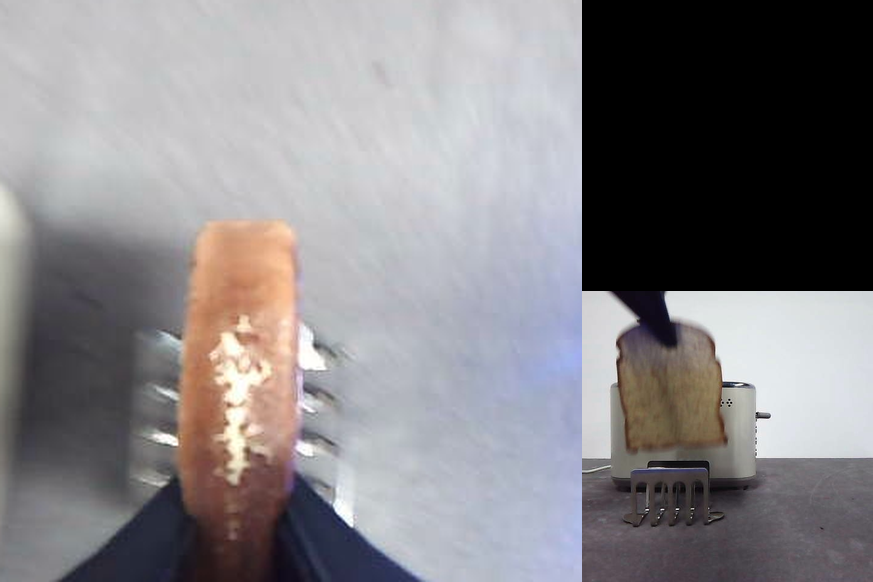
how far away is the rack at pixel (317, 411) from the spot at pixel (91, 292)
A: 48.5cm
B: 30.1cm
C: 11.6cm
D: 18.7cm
C
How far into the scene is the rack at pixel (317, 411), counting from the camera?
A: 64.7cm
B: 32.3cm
B
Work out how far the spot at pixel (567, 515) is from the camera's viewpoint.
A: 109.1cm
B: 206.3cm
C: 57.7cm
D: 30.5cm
D
